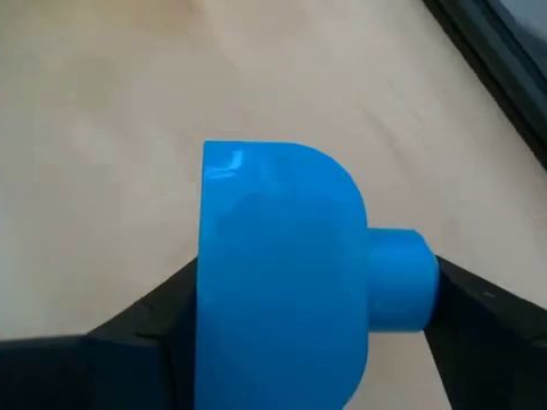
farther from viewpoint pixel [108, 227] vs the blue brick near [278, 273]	Pixel [108, 227].
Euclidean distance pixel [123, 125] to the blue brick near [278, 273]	156 millimeters.
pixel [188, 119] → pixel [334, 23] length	97 millimeters.
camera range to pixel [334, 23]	207 millimeters.
